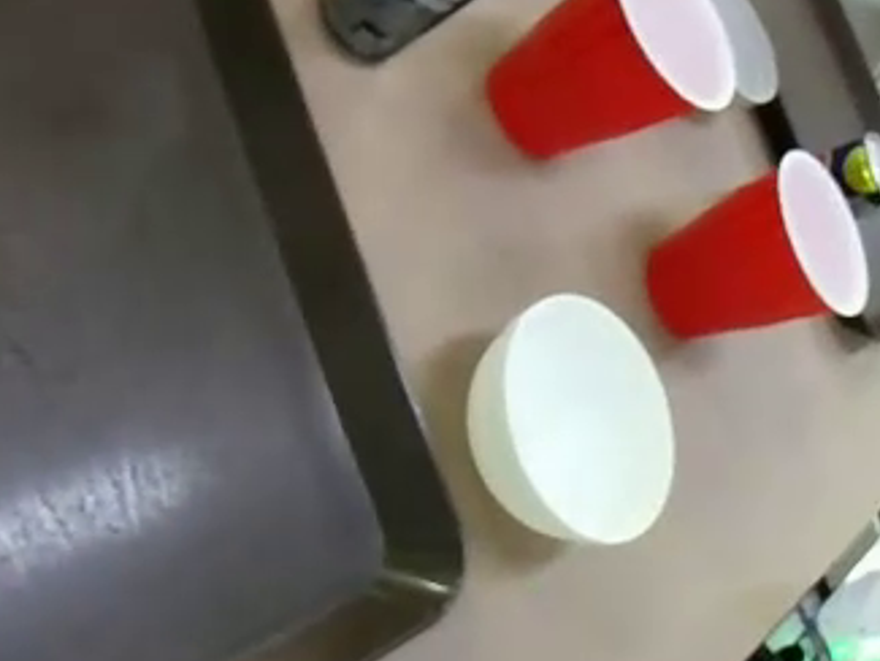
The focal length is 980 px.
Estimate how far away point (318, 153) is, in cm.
37.6
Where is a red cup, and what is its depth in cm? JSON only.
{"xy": [632, 55], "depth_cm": 45.1}
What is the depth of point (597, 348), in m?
0.45
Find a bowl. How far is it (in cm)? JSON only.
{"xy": [569, 429], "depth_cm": 42.8}
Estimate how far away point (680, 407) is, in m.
0.58
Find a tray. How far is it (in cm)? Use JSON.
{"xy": [829, 104], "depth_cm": 93.2}
